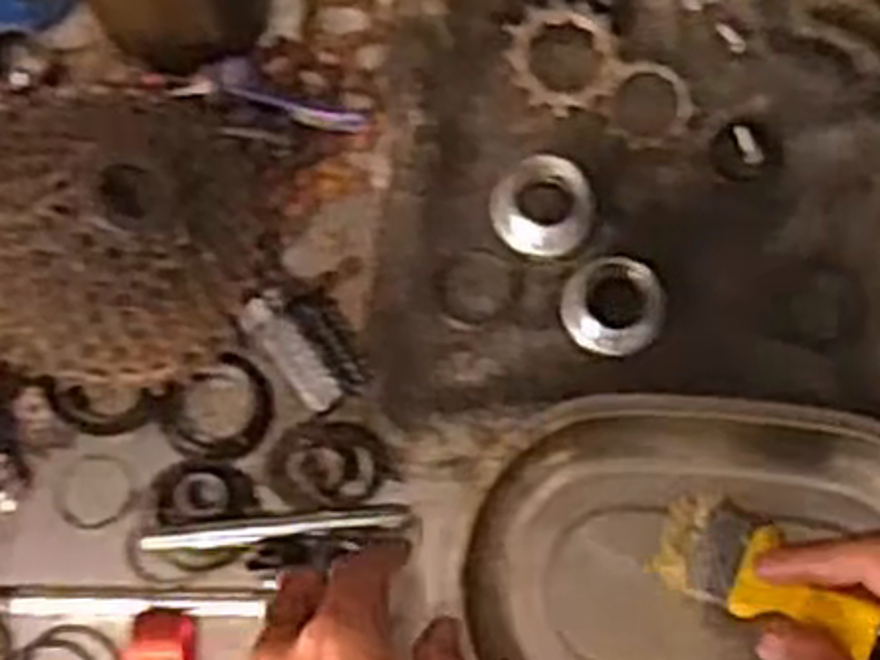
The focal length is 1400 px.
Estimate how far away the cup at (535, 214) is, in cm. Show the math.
Edges: (542, 153), (541, 262)
Real span ~ 4.8 cm
Span in the image = sqrt((542 - 541)**2 + (262 - 153)**2) = 109 px
Depth = focal length * real span / span in the image = 1400 * 4.8 / 109 = 61.7 cm
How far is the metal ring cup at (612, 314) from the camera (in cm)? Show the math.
Edges: (558, 307), (666, 307)
Real span ~ 4.7 cm
Span in the image = 666 - 558 = 108 px
Depth = focal length * real span / span in the image = 1400 * 4.7 / 108 = 60.9 cm
